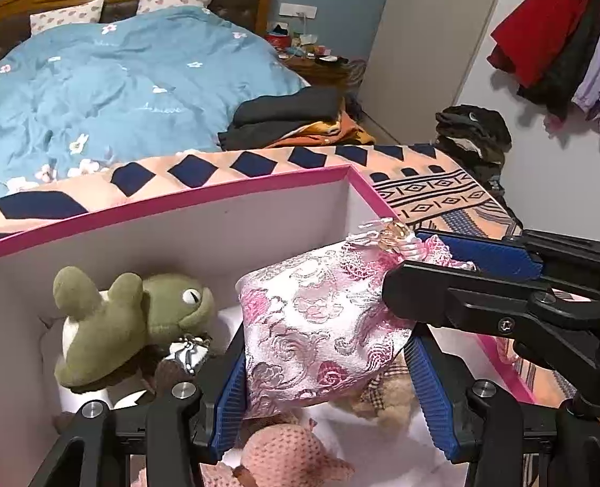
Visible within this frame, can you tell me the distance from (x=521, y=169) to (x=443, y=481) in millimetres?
1559

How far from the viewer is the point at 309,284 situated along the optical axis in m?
0.11

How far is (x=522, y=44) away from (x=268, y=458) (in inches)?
60.53

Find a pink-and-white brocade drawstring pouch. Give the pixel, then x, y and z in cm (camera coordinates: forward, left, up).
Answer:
(323, 326), at (9.8, -0.7, -2.6)

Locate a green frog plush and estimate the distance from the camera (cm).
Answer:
(126,321), 17.8 cm

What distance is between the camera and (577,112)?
36.84 inches

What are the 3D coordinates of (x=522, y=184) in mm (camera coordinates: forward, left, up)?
(1308, -1072, 293)

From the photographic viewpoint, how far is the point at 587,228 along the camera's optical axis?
101.9 centimetres

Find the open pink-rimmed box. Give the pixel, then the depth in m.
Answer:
(164, 215), 0.206 m

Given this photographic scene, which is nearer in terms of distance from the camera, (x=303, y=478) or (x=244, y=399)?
(x=244, y=399)

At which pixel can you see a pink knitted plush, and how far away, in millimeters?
(275, 475), 144 millimeters

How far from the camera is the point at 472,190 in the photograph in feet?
1.57

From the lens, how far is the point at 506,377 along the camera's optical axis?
15.6 cm

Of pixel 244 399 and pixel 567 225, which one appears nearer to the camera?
pixel 244 399

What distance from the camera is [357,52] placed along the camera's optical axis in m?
2.05

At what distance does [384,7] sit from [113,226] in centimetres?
240.5

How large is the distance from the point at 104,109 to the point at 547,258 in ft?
2.93

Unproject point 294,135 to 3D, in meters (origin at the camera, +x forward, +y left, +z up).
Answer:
(0.651, 0.013, 0.221)

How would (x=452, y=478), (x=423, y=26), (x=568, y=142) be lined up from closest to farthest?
(x=452, y=478) → (x=568, y=142) → (x=423, y=26)

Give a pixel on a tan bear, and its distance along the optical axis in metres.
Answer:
[387, 401], 0.210 metres

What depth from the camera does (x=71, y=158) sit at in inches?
21.02

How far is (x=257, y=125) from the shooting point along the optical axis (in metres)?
0.67
